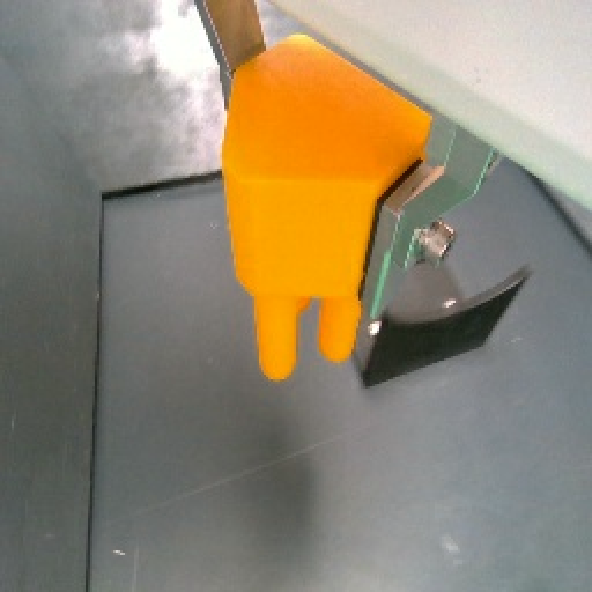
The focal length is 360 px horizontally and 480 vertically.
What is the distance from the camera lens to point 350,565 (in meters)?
0.236

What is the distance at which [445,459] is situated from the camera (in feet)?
0.893

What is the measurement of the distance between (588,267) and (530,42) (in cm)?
41.8

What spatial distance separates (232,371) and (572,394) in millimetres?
287

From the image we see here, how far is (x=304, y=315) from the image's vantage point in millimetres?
327

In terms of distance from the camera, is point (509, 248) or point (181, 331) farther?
point (509, 248)

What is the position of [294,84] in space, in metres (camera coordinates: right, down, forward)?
(0.002, -0.057, 0.129)

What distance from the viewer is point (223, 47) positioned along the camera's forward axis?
13.1cm

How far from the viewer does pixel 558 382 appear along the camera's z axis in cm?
30.9

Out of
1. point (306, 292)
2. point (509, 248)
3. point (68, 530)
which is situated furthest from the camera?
point (509, 248)

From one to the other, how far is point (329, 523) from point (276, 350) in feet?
0.431

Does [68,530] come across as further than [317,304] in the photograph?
No

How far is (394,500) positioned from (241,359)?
0.142 metres

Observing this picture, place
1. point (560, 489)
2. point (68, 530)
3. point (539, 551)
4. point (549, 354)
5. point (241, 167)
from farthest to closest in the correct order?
1. point (549, 354)
2. point (560, 489)
3. point (539, 551)
4. point (68, 530)
5. point (241, 167)

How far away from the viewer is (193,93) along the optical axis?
38.6cm

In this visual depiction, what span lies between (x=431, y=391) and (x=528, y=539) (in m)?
0.097

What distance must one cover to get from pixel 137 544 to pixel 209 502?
0.048 meters

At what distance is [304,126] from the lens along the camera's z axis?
4.57 inches

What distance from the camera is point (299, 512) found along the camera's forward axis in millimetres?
250

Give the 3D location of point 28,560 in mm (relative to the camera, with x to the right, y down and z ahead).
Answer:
(-144, 109, 199)

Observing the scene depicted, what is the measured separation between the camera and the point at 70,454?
9.47 inches

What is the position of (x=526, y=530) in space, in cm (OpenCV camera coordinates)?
(16.6, 12.2, 25.1)

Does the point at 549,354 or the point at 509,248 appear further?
the point at 509,248
